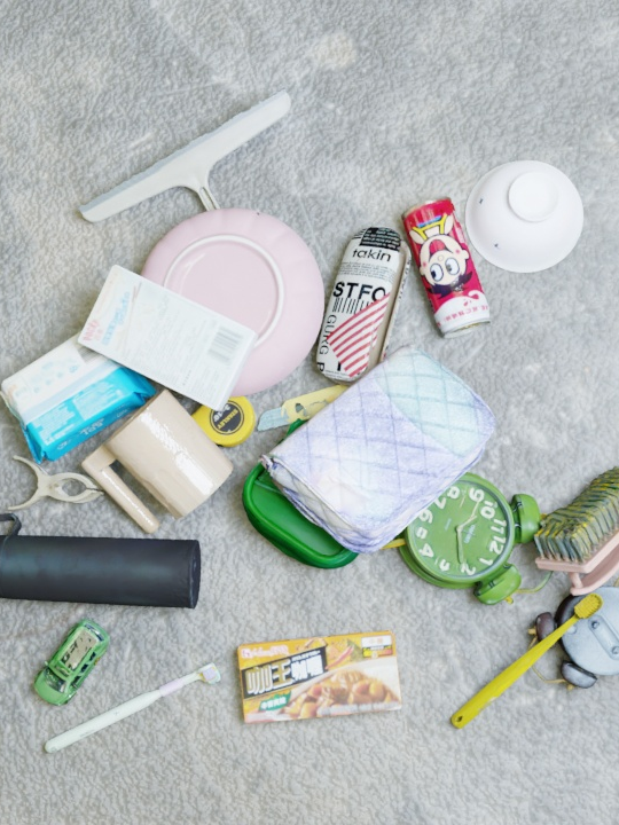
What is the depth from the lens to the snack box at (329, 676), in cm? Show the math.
Opposite edges: (240, 684), (397, 669)
Real size parallel to the image plane: about 15.5 cm
Size in pixels = sqrt((397 - 240)^2 + (684 - 669)^2) = 158 px
Focal length: about 1050 px
Distance from the camera = focal length * real size / size in pixels = 1050 * 15.5 / 158 = 103.0 cm
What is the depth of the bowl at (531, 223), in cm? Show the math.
Opposite edges: (464, 216), (584, 216)
Real size parallel to the image plane: about 11.9 cm
Size in pixels = 584 - 464 = 120 px
Distance from the camera = focal length * real size / size in pixels = 1050 * 11.9 / 120 = 104.1 cm
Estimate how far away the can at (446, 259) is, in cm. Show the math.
Opposite edges: (425, 202), (468, 329)
Real size parallel to the image plane: about 13.4 cm
Size in pixels = sqrt((468 - 425)^2 + (329 - 202)^2) = 134 px
Distance from the camera = focal length * real size / size in pixels = 1050 * 13.4 / 134 = 105.0 cm
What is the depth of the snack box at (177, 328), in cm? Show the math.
Opposite edges: (93, 305), (239, 376)
Real size parallel to the image plane: about 15.6 cm
Size in pixels = sqrt((239 - 93)^2 + (376 - 305)^2) = 162 px
Distance from the camera = focal length * real size / size in pixels = 1050 * 15.6 / 162 = 101.1 cm
